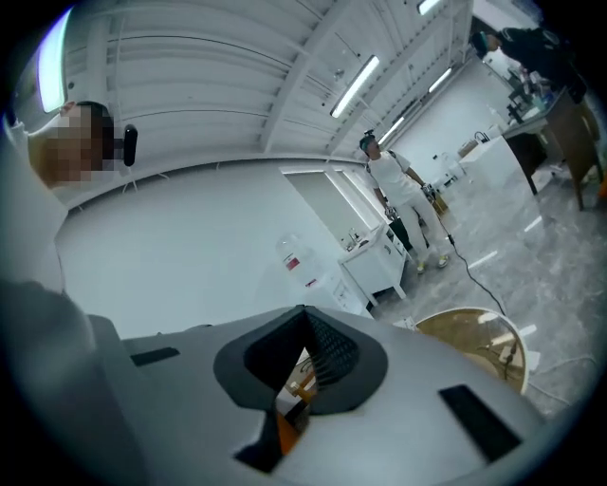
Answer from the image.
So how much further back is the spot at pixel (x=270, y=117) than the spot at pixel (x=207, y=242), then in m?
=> Roughly 0.47 m.
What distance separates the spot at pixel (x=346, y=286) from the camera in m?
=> Roughly 1.26 m.
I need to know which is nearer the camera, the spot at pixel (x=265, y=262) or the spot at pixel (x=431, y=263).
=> The spot at pixel (x=265, y=262).
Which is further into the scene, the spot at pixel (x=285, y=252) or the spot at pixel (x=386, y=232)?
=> The spot at pixel (x=386, y=232).
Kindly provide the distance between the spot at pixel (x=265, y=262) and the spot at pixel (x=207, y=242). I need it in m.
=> Roughly 0.62 m.
